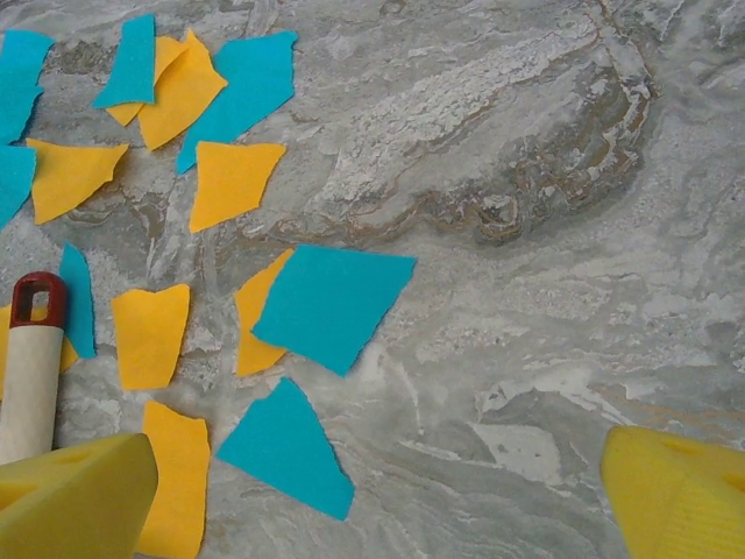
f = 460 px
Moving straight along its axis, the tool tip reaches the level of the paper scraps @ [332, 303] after 0.12m.
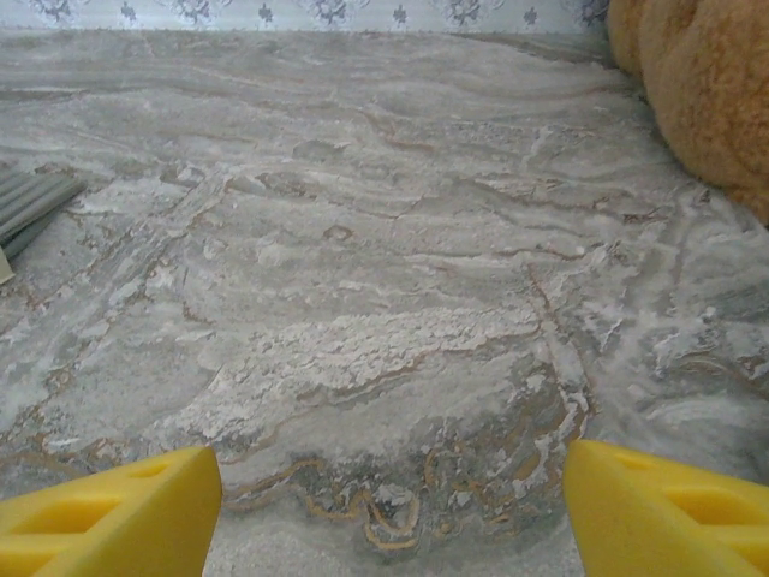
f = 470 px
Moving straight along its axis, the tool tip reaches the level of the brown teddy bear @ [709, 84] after 0.19m.
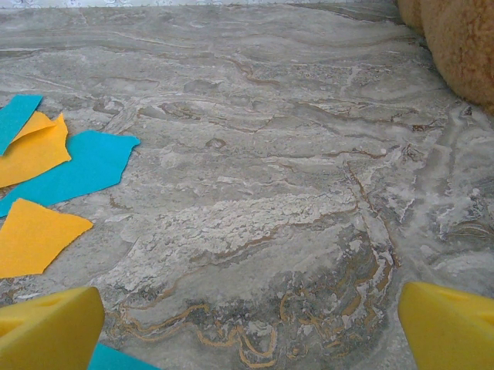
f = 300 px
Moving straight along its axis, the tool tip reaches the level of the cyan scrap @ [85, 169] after 0.12m.
